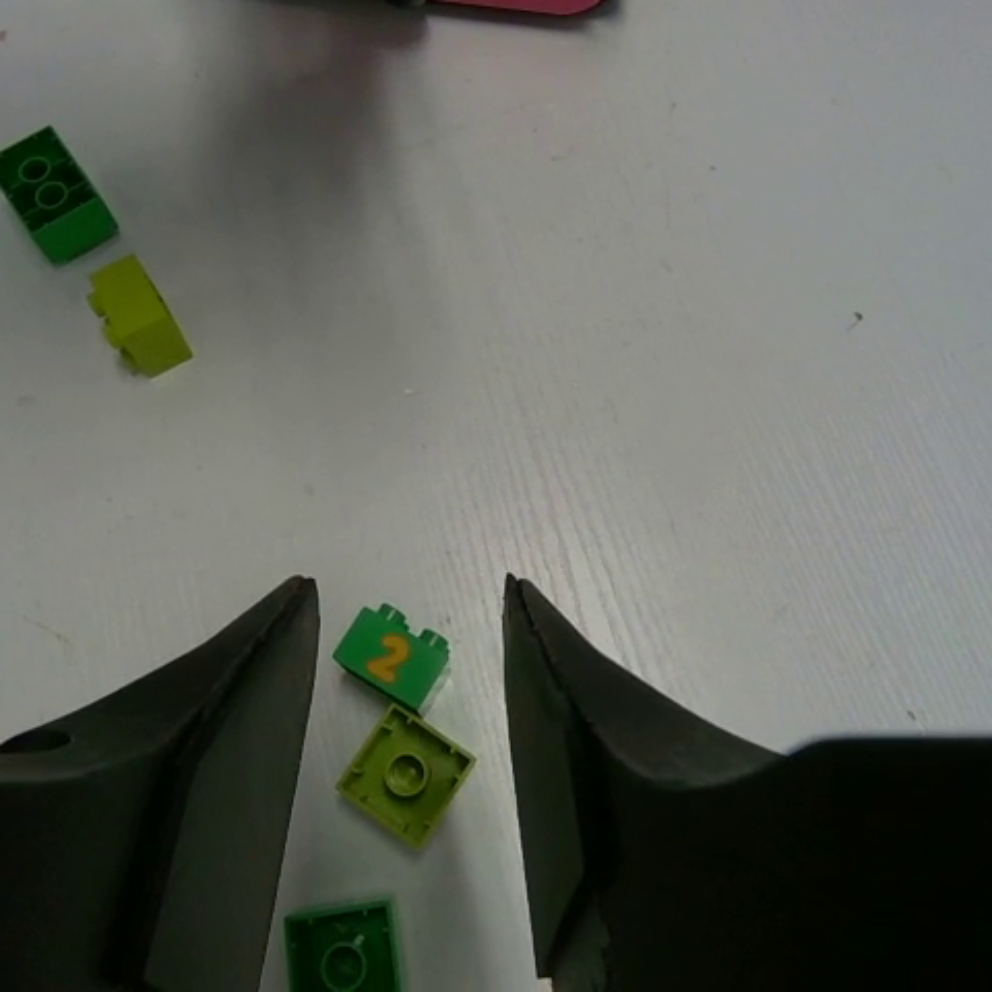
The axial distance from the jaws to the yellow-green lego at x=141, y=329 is 0.154m.
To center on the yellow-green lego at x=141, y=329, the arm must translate left.
